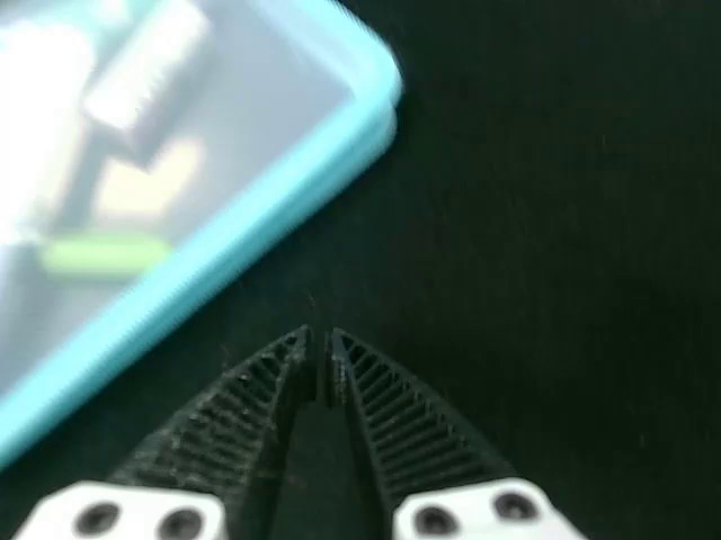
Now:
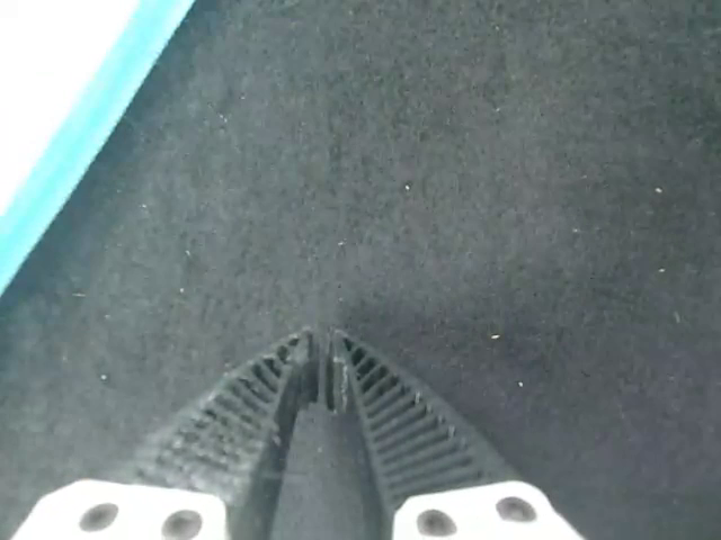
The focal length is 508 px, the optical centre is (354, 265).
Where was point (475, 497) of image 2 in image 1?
on the gripper
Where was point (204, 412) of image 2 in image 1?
on the gripper
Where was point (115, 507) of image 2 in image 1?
on the gripper
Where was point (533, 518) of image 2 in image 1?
on the gripper
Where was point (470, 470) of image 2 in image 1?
on the gripper
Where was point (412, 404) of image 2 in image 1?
on the gripper
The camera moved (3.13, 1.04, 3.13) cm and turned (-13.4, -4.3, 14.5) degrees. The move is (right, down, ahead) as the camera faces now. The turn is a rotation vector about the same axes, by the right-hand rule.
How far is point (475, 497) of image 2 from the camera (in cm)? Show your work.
In image 1: it moves with the camera, so can't triangulate
Depth ≈ 8.0 cm
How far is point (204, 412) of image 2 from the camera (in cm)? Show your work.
In image 1: it moves with the camera, so can't triangulate
Depth ≈ 9.9 cm
